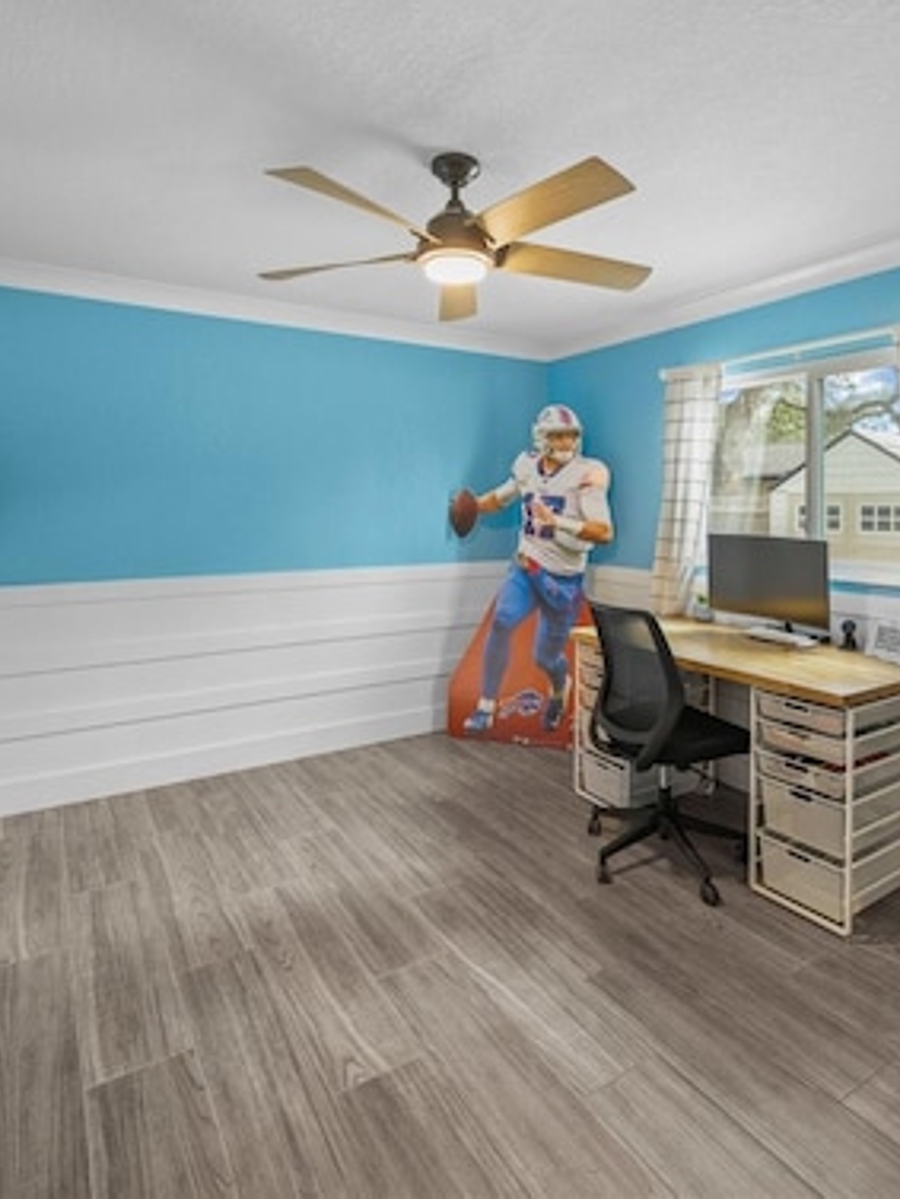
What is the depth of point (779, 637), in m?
3.002
